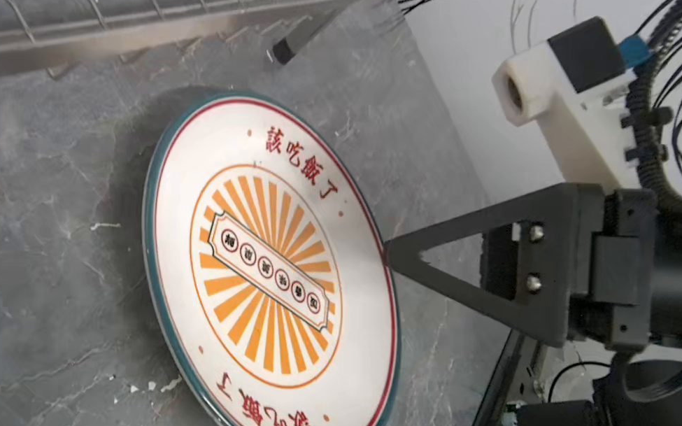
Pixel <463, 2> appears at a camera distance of 67.9 cm.
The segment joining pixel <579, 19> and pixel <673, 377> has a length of 41.0 cm.
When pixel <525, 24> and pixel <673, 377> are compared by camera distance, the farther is pixel <525, 24>.
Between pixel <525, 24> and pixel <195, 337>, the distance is 59.6 cm.
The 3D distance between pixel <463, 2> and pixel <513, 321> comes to 53.6 cm.
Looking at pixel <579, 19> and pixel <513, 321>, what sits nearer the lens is pixel <513, 321>.
